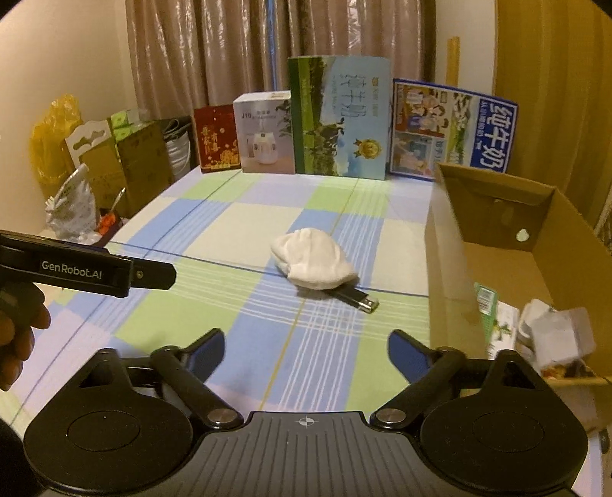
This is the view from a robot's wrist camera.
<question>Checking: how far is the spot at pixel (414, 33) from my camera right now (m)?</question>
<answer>Approximately 1.035 m.</answer>
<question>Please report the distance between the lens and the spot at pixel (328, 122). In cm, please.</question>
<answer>Approximately 56.1 cm.</answer>
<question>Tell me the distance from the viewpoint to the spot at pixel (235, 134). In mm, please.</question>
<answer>Approximately 643 mm.</answer>
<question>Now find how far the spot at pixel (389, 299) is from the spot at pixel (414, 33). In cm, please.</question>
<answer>Approximately 138.2 cm.</answer>
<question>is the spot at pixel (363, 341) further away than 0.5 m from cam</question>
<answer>No.</answer>
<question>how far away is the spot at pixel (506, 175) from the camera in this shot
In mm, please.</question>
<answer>Approximately 337 mm.</answer>
